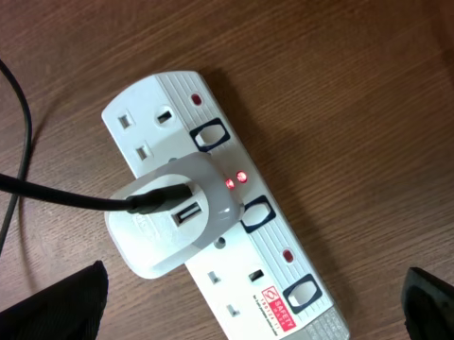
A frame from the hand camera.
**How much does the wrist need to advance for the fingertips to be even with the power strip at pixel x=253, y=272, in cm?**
6 cm

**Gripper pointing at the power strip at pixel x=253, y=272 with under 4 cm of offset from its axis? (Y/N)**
N

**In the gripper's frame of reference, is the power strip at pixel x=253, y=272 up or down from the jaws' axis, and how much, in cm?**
down by 6 cm

